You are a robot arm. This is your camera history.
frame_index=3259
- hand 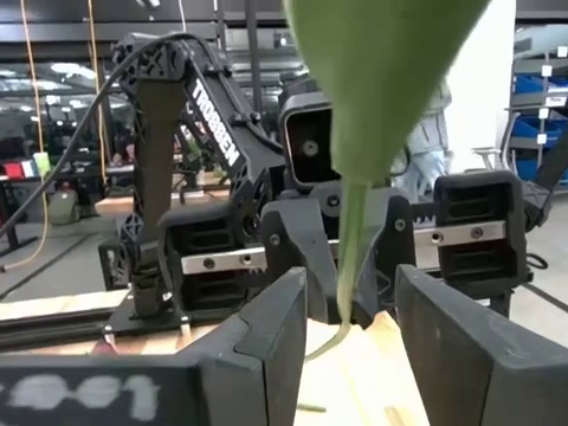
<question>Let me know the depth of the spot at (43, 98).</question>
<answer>408 centimeters</answer>
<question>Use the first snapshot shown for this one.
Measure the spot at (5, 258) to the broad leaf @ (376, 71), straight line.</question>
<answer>435 centimeters</answer>
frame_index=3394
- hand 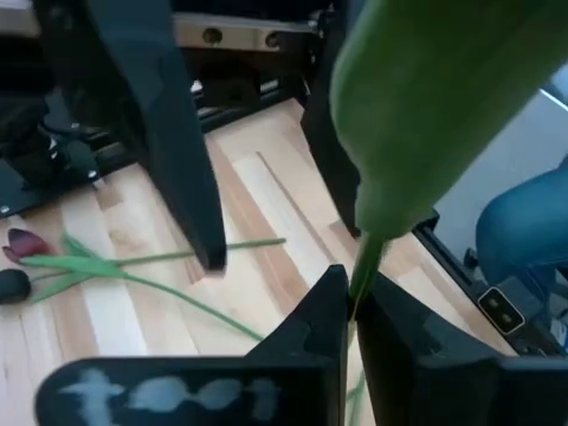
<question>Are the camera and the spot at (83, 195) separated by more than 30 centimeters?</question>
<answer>Yes</answer>
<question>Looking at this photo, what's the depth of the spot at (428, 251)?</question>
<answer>43 centimeters</answer>
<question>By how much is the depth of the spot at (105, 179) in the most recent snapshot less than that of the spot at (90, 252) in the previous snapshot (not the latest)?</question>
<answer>305 centimeters</answer>
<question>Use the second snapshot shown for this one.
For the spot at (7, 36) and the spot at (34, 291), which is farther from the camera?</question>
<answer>The spot at (34, 291)</answer>
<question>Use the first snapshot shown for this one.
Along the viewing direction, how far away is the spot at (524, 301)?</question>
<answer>220 centimeters</answer>
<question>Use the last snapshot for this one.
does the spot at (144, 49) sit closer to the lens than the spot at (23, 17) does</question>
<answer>Yes</answer>
